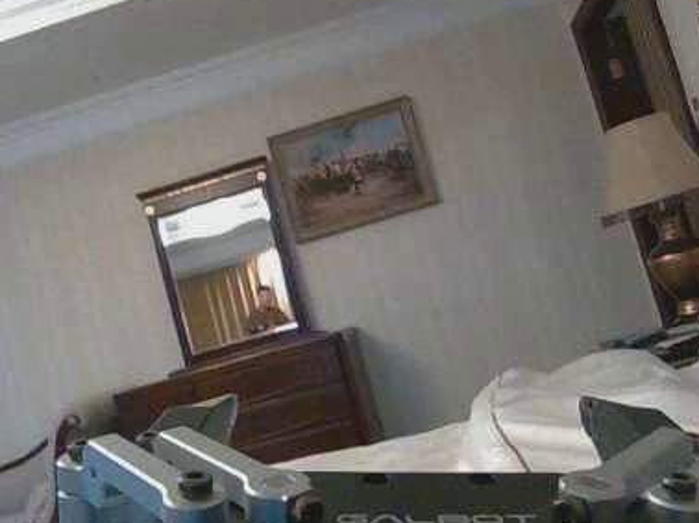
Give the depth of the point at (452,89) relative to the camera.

379 centimetres or so.

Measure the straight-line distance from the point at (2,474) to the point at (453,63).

Looks like 325 centimetres.

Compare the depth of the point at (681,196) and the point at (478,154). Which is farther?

The point at (478,154) is further.

